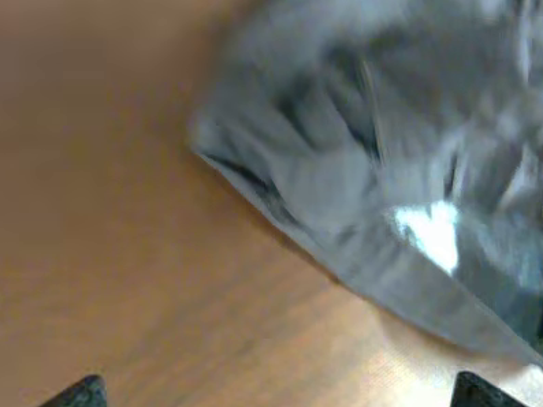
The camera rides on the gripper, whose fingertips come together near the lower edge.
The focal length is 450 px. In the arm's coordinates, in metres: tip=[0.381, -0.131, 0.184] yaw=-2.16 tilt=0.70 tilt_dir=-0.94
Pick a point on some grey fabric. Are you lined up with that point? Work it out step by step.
Grey fabric: at (420, 123)
Spot straight below the gripper: (193, 349)
Error right in the picture ≈ 0.136 m
Error up in the picture ≈ 0.149 m
Picture right, in the arm's axes = (cos(yaw), sin(yaw)) = (cos(-2.16), sin(-2.16)) = (-0.556, -0.831)
Picture up, in the arm's axes = (-sin(yaw), cos(yaw)) = (0.831, -0.556)
Move = error right * picture right + error up * picture up = 0.136 * (-0.556, -0.831) + 0.149 * (0.831, -0.556) = (0.048, -0.196) m
Target = tip + move = (0.381, -0.131) + (0.048, -0.196) = (0.429, -0.327) m
Distance to move = sqrt(0.048^2 + (-0.196)^2) = 0.202 m
Lined up (within 0.02 m)? 0.202 >= 0.02, so no
